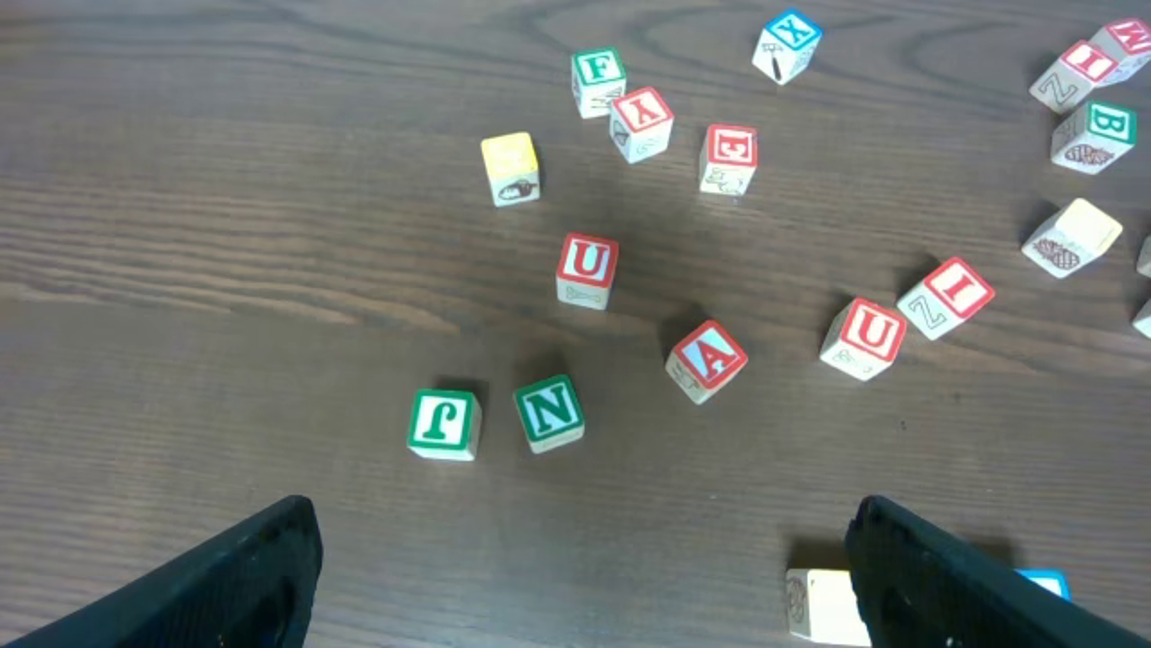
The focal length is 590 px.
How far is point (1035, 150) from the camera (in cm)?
39.7
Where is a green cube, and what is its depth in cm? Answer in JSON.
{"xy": [445, 411], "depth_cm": 29.3}
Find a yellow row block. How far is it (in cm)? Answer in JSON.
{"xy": [509, 153], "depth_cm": 35.4}
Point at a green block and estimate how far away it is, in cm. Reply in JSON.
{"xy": [549, 411], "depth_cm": 29.3}
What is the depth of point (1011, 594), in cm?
6.3
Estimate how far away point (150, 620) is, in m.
0.061
